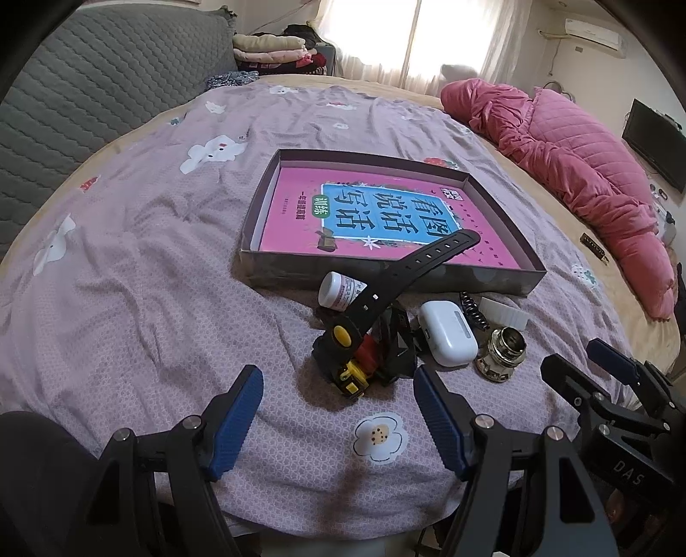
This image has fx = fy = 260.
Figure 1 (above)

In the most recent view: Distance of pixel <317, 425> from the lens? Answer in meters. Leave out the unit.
0.147
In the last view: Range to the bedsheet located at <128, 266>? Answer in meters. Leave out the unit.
0.191
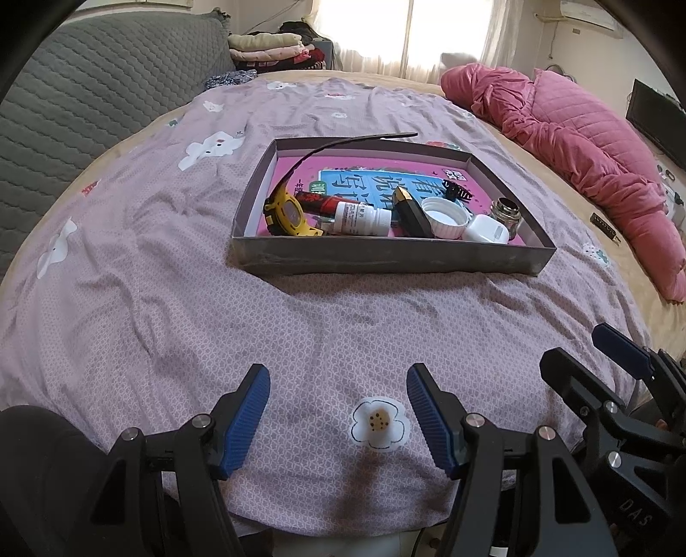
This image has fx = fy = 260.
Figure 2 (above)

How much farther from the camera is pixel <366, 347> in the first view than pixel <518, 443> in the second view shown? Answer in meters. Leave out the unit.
0.104
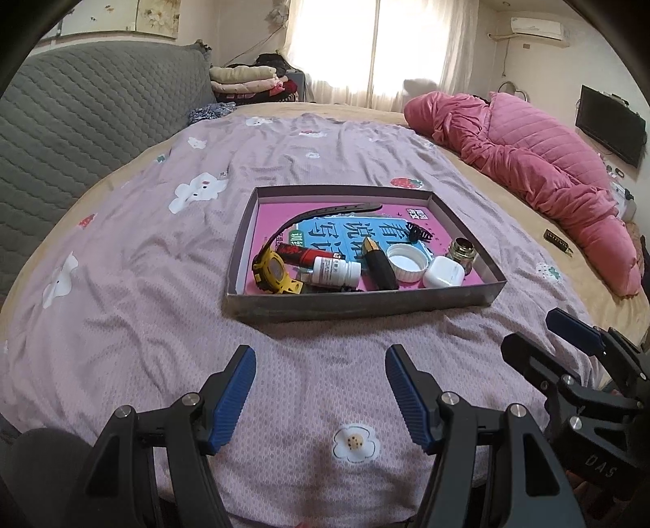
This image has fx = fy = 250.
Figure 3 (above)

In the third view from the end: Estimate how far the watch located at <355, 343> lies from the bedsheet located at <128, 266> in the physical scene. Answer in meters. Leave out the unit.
0.226
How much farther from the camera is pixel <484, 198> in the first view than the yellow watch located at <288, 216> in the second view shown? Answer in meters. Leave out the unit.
0.126
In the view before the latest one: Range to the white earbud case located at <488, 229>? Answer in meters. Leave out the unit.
0.216
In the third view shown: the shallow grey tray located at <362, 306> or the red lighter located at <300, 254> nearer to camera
shallow grey tray
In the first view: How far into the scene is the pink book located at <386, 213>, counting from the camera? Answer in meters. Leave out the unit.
0.286
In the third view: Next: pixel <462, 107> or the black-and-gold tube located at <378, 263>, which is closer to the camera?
black-and-gold tube located at <378, 263>
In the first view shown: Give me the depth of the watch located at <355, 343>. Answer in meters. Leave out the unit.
0.137
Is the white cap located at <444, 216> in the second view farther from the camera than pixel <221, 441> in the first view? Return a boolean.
true
